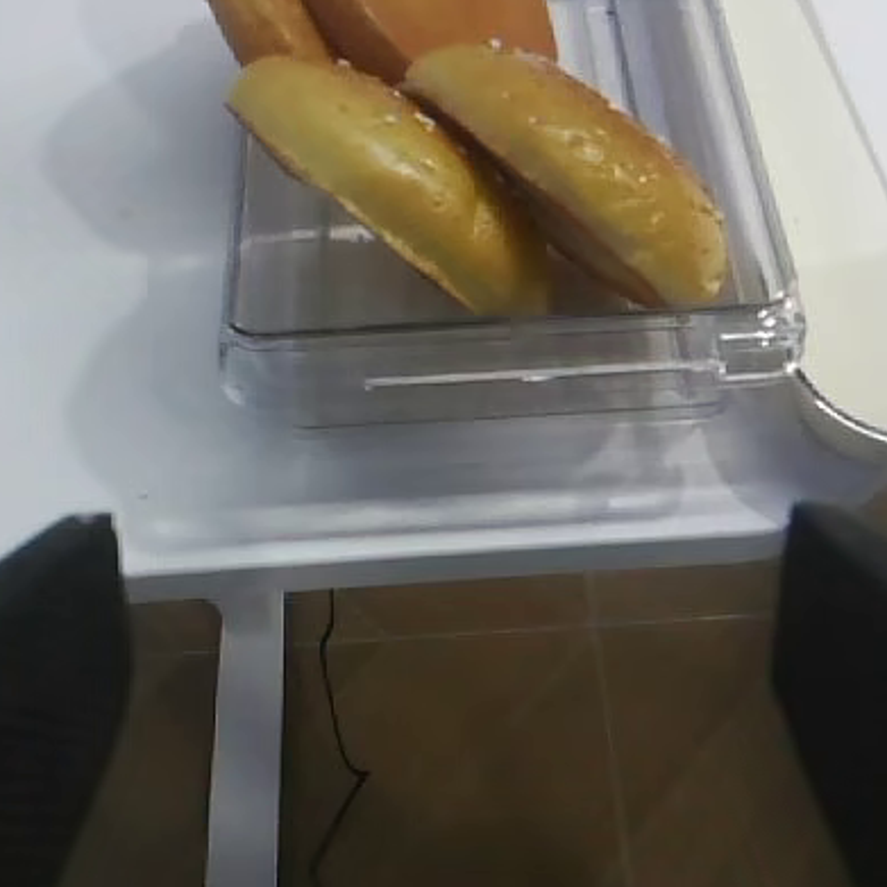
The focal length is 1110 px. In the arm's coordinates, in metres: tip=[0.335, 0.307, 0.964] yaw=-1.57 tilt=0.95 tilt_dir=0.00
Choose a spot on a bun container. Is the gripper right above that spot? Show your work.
Bun container: at (484, 345)
Where the gripper would land: (443, 860)
Error right in the picture: about 0.010 m
Error up in the picture: about 0.100 m
Picture right, in the arm's axes = (cos(yaw), sin(yaw)) = (cos(-1.57), sin(-1.57)) = (0.001, -1.000)
Picture up, in the arm's axes = (-sin(yaw), cos(yaw)) = (1.000, 0.001)
Move = error right * picture right + error up * picture up = 0.010 * (0.001, -1.000) + 0.100 * (1.000, 0.001) = (0.100, -0.010) m
New position = tip + move = (0.335, 0.307) + (0.100, -0.010) = (0.435, 0.297) m
Length of the move = sqrt(0.100^2 + (-0.010)^2) = 0.100 m
Lined up (within 0.02 m)? 0.100 >= 0.02, so no
